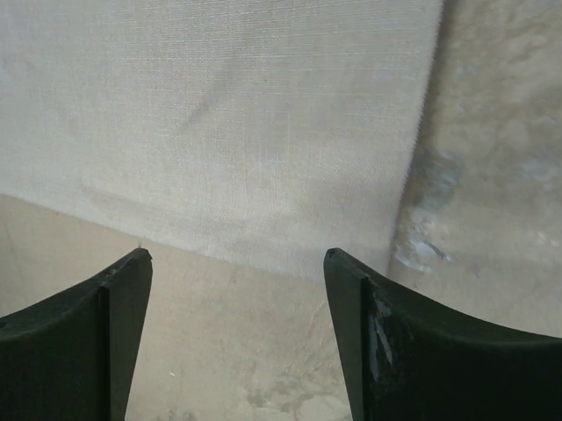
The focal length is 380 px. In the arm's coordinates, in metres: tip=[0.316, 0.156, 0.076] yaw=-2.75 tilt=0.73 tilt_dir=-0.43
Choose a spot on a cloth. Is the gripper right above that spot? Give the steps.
Cloth: at (202, 123)
Going straight down, the gripper lands at: (303, 206)
Offset right in the image ≈ -0.062 m
Offset up in the image ≈ 0.039 m
Image right, in the arm's axes = (cos(yaw), sin(yaw)) = (cos(-2.75), sin(-2.75)) = (-0.924, -0.382)
Image up, in the arm's axes = (-sin(yaw), cos(yaw)) = (0.382, -0.924)
Move = offset right × image right + offset up × image up = -0.062 × (-0.924, -0.382) + 0.039 × (0.382, -0.924) = (0.072, -0.012) m
Target = tip + move = (0.316, 0.156) + (0.072, -0.012) = (0.388, 0.144) m
Distance to move = √(0.072² + (-0.012)²) = 0.073 m
Lined up (within 0.02 m)? 0.073 ≥ 0.02, so no
